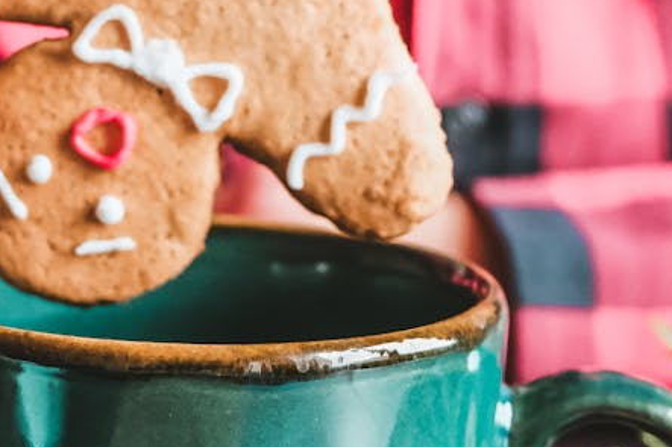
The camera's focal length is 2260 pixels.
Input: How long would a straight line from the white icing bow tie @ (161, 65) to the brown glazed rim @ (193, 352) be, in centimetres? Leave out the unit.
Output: 5.0
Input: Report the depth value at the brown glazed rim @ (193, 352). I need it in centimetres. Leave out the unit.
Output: 28.4
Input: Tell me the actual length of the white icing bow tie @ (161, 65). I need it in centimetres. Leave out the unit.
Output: 2.4
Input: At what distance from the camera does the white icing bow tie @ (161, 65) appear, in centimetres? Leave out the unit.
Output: 31.5
